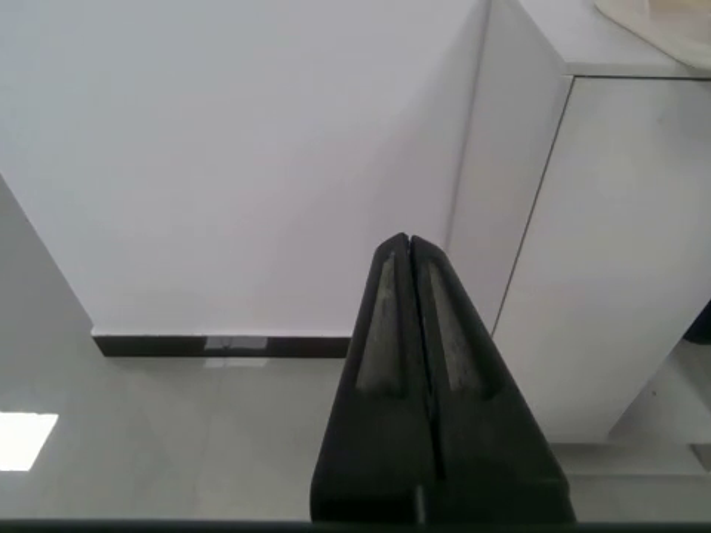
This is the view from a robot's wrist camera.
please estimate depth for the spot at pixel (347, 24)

Around 57.1 cm.

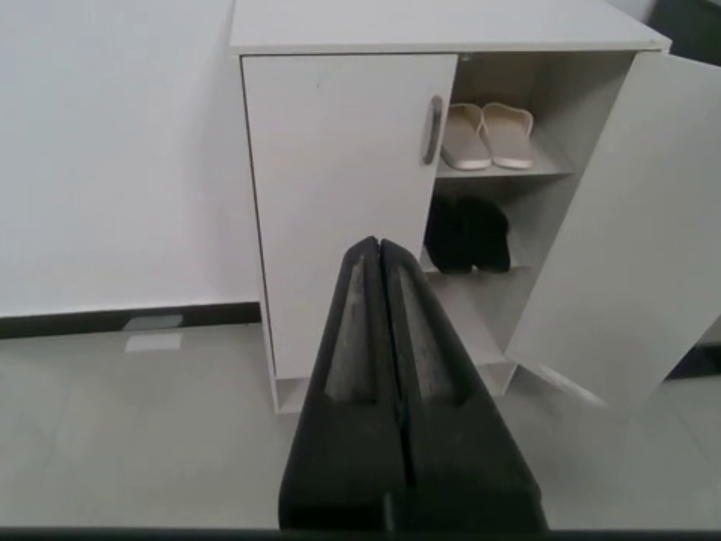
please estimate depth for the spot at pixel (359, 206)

Around 66.0 cm.

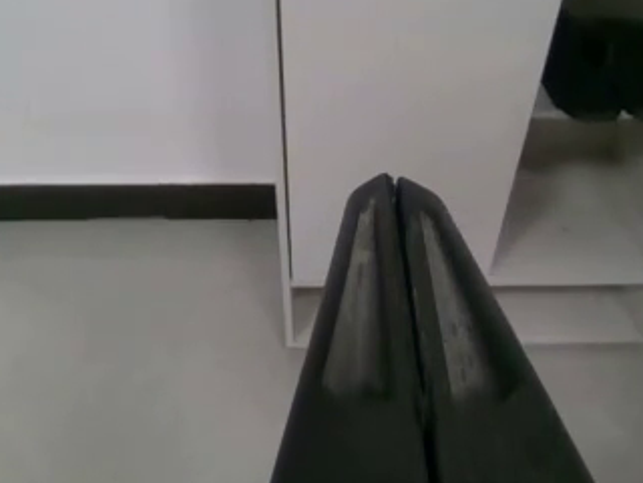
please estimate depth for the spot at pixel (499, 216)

Around 71.2 cm.

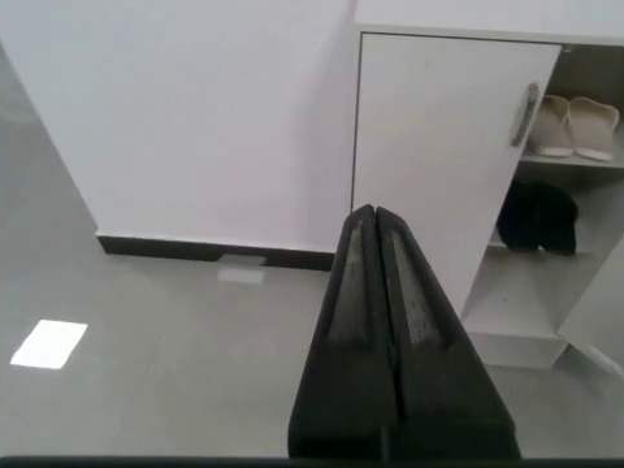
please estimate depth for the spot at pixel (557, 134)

Around 67.6 cm.

